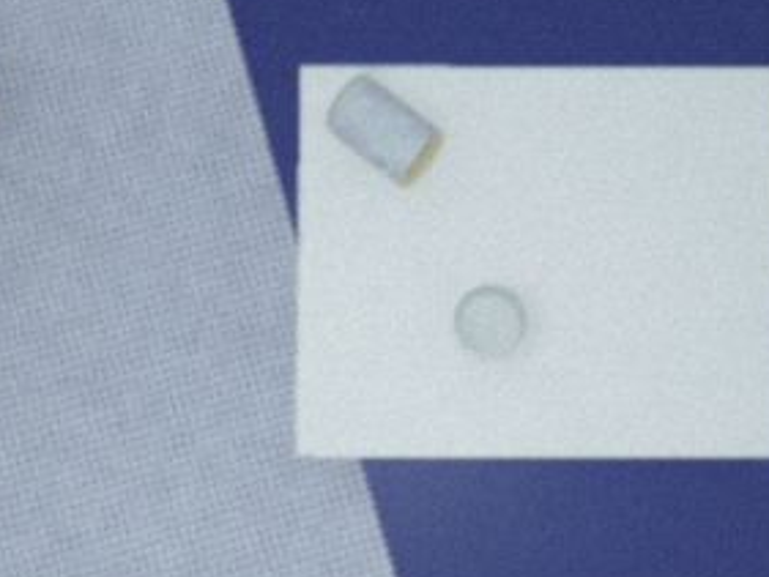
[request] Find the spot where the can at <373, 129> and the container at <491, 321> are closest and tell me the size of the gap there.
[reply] 5.2 inches
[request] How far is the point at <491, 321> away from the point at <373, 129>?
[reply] 9.4 inches
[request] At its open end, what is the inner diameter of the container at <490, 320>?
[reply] 3.1 inches
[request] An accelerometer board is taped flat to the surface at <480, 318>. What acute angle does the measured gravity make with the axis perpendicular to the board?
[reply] 1 deg
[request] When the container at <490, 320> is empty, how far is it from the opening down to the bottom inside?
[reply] 2.0 inches
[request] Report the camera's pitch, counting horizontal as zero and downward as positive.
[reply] 80 deg
